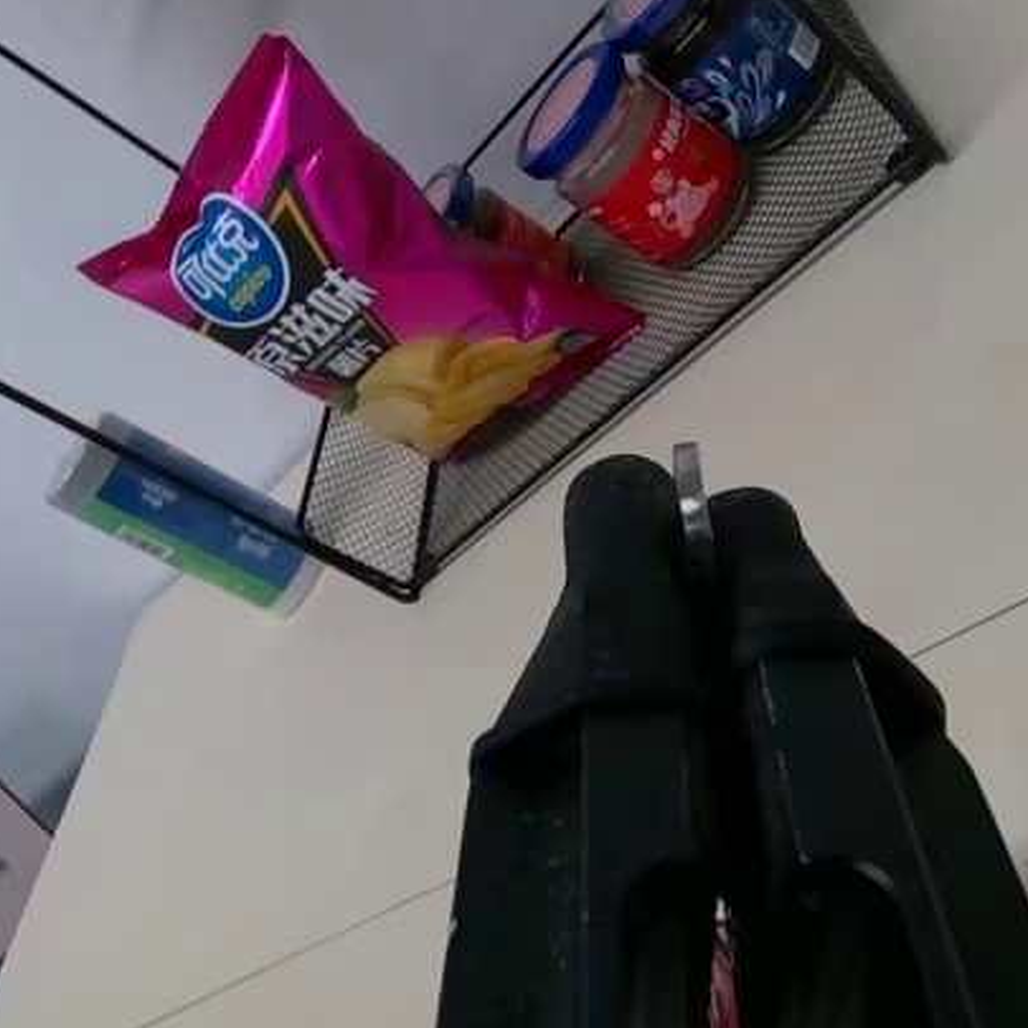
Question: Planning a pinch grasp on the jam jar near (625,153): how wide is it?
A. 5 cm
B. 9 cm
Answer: A

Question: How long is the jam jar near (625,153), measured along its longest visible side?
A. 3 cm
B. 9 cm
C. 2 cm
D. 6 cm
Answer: B

